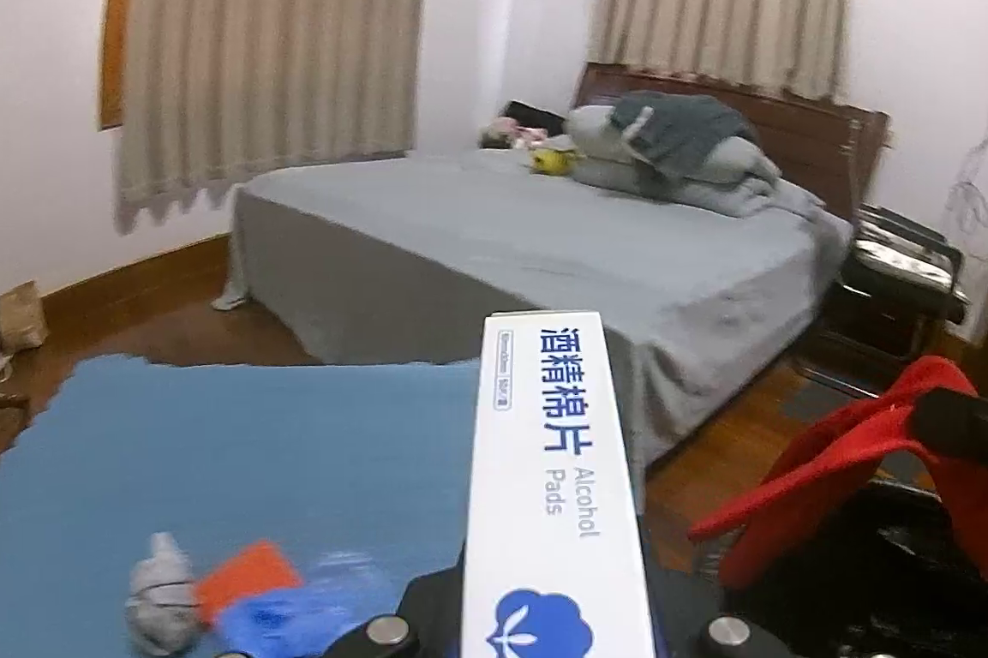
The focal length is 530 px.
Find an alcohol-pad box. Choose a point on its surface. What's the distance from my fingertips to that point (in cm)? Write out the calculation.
Where the fingertips would meet: pixel (557, 543), depth ≈ 13.1 cm
Alcohol-pad box: pixel (554, 513), depth ≈ 8.7 cm
Ahead = object depth - fingertip depth = 8.7 - 13.1 = -4.4 cm
Right of the fingertips ≈ 0.0 cm
Down from the fingertips ≈ -1.7 cm
Total distance = √(ahead² + right² + down²) = √((-4.4)² + 0.0² + (-1.7)²) = 4.7 cm
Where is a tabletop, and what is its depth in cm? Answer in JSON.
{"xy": [125, 462], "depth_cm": 33.1}
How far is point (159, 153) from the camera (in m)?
1.551
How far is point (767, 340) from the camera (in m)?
1.408
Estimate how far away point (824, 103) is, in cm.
202.5
